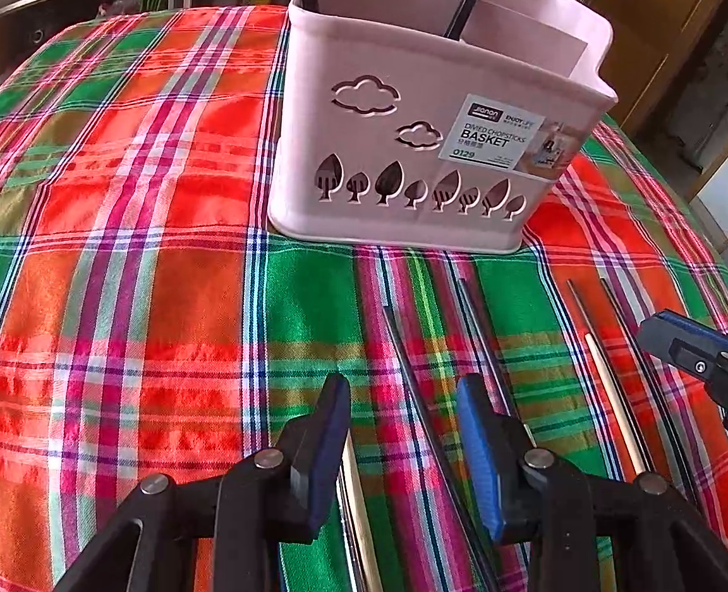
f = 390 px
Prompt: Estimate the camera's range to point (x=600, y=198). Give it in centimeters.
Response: Around 27.7 cm

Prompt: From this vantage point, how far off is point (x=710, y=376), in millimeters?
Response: Around 114 mm

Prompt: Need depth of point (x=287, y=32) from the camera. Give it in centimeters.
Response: Around 33.6 cm

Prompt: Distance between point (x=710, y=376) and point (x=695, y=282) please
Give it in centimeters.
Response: Around 20.2 cm

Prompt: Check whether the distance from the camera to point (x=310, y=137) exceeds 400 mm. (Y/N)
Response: N

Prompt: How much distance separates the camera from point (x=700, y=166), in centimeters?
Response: Around 255.3 cm

